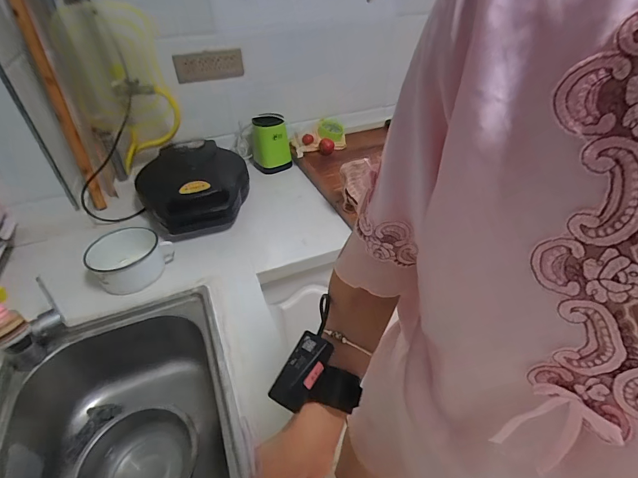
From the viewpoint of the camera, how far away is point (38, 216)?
0.896 metres

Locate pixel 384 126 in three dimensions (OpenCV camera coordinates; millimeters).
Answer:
(275, -475, 1468)

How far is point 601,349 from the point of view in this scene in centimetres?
17.4

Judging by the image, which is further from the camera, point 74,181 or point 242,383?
point 74,181

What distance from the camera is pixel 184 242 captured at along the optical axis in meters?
0.901

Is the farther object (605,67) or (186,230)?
(186,230)

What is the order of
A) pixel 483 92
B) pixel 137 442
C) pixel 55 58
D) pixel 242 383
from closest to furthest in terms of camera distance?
pixel 483 92, pixel 242 383, pixel 137 442, pixel 55 58

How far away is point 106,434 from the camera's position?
25.47 inches

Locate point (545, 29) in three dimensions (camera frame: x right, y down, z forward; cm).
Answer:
(9.6, -8.9, 14.7)

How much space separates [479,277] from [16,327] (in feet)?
1.684

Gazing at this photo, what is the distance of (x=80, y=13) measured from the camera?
0.795 metres

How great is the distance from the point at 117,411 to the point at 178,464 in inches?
6.93

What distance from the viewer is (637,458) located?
181mm

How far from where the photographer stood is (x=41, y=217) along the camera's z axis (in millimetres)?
900

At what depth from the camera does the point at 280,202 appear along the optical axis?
1.009 m

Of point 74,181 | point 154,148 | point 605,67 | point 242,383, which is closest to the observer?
point 605,67

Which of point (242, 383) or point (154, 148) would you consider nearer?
point (242, 383)

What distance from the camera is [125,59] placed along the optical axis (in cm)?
90.4

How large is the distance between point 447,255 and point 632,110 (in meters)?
0.109

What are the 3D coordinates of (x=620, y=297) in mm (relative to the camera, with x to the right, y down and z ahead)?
(139, 27, 161)

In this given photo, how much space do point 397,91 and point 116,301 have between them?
57.72 inches

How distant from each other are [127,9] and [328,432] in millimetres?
929

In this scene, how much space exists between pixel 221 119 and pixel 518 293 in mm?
1364
